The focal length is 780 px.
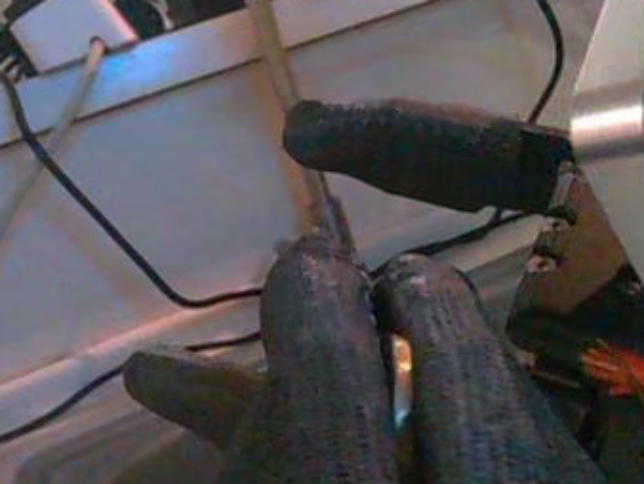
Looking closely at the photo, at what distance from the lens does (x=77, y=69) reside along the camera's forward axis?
1.640 ft

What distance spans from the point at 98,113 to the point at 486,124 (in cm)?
39.2

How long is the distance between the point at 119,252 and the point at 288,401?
49.1 centimetres

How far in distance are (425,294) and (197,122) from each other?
0.477 m

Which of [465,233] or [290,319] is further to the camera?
[465,233]

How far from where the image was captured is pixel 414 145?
0.614 feet

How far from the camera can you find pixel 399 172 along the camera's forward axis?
0.192 metres

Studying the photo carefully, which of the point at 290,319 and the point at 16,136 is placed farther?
the point at 16,136

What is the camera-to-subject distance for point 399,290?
8.8 centimetres

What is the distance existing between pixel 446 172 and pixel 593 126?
83mm

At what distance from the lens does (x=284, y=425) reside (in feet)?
0.212

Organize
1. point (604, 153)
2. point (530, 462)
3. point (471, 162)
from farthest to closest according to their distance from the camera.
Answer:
point (471, 162) → point (604, 153) → point (530, 462)

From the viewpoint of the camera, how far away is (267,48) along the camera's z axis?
513 mm

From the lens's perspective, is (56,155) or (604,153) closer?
(604,153)

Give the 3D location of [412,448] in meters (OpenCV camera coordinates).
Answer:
(0.008, 0.019, 0.069)

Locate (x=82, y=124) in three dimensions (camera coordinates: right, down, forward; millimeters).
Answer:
(-164, -79, 518)

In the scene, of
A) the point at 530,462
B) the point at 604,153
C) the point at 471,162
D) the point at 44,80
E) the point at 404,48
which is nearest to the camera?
the point at 530,462

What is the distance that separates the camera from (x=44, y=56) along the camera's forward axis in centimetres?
48.7

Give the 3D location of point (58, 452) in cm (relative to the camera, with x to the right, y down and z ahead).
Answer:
(-17.0, 13.6, 48.4)

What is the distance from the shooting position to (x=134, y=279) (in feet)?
1.786

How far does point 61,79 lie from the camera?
19.62 inches

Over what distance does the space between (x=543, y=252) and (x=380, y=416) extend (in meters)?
0.117
